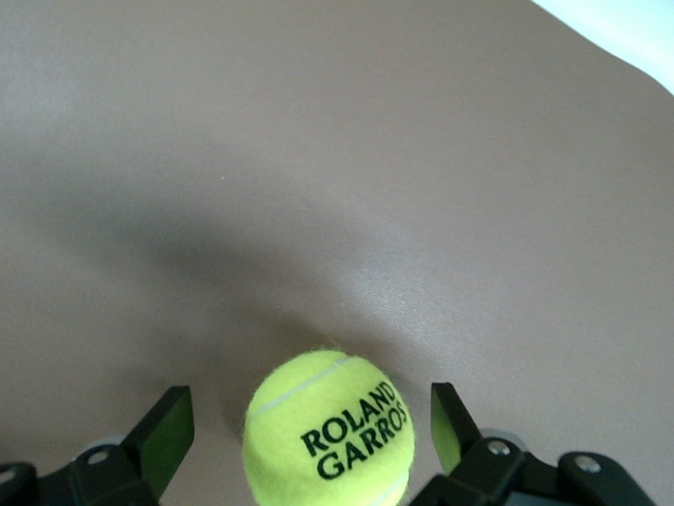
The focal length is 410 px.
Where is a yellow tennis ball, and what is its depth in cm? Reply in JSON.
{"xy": [329, 432], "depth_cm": 13.6}
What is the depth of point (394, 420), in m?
0.148
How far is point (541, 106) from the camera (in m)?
0.209
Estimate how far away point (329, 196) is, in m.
0.198
